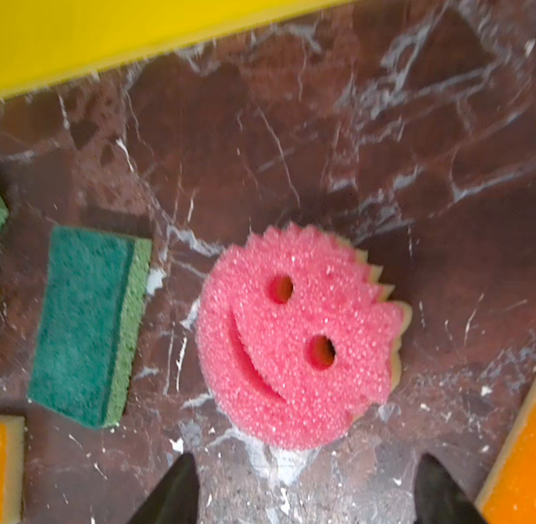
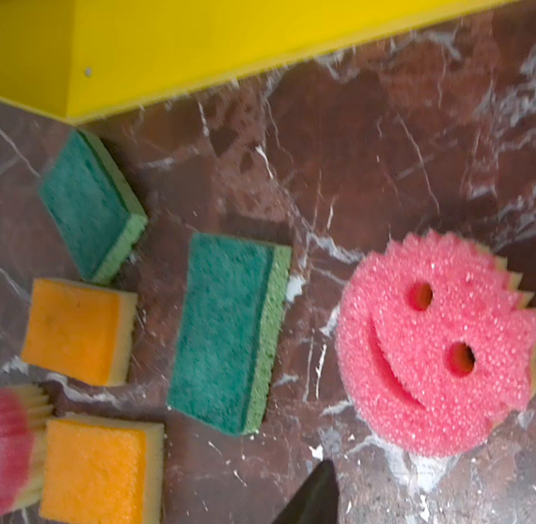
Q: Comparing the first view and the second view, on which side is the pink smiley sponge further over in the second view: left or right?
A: right
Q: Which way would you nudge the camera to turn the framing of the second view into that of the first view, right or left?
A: right
